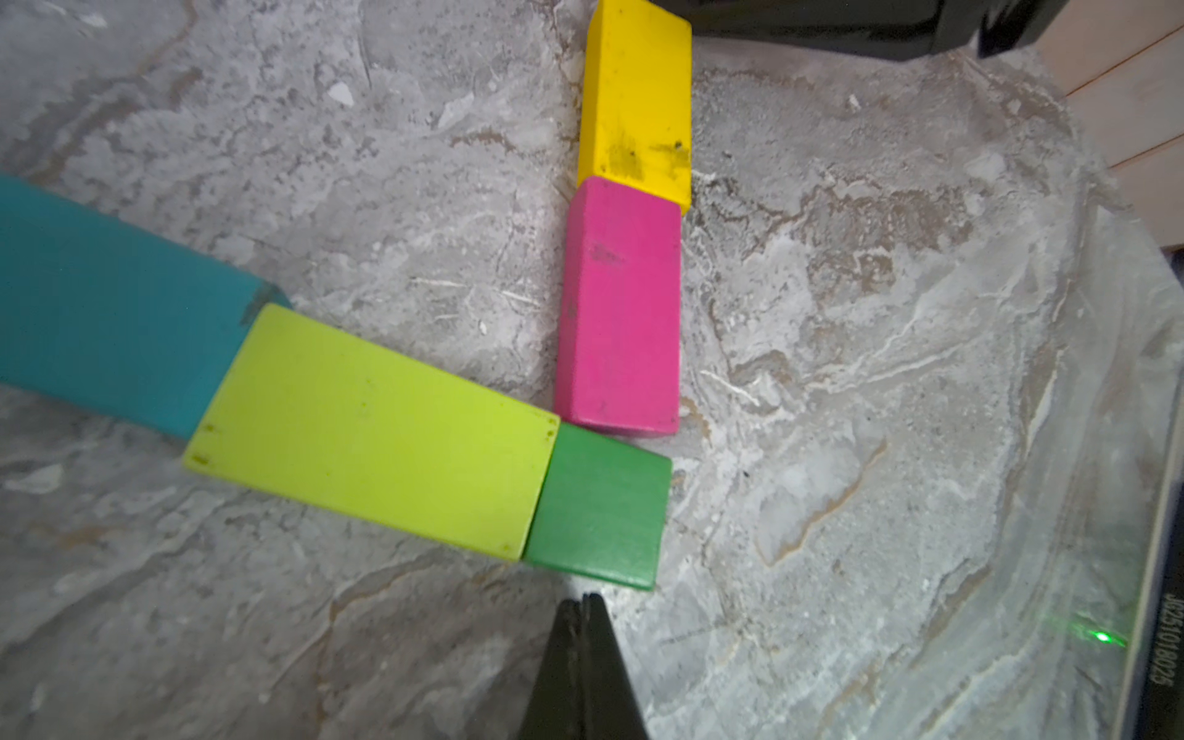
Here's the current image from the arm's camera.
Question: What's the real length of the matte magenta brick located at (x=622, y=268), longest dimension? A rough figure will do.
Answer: The physical length of the matte magenta brick located at (x=622, y=268) comes to roughly 6 centimetres.

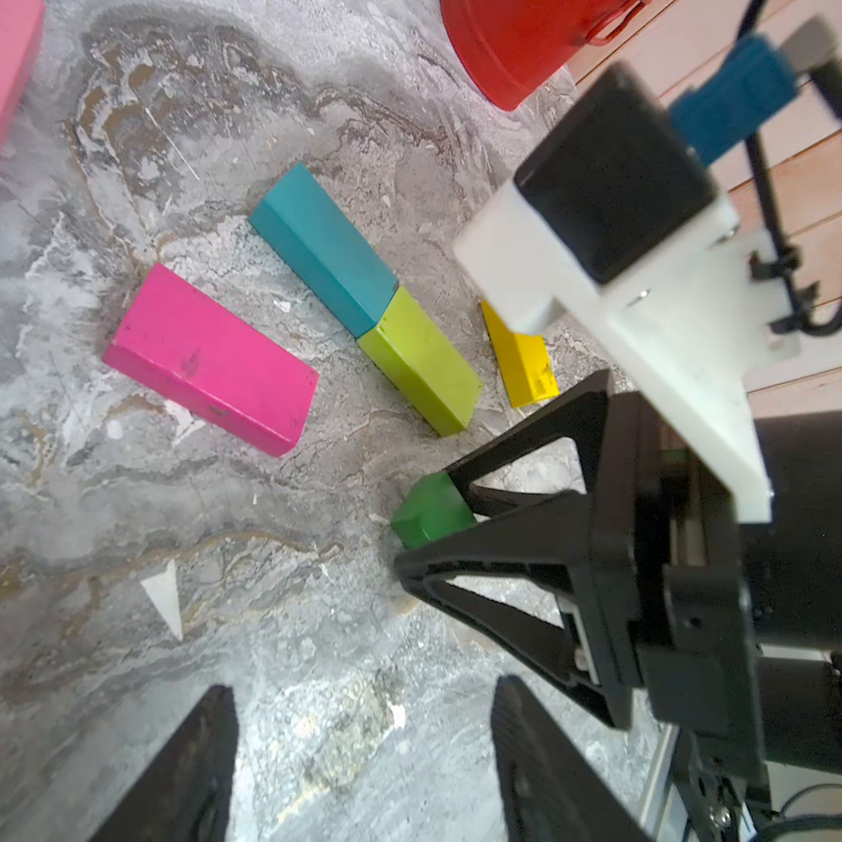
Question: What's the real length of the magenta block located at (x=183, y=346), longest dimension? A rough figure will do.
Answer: The physical length of the magenta block located at (x=183, y=346) comes to roughly 6 centimetres.

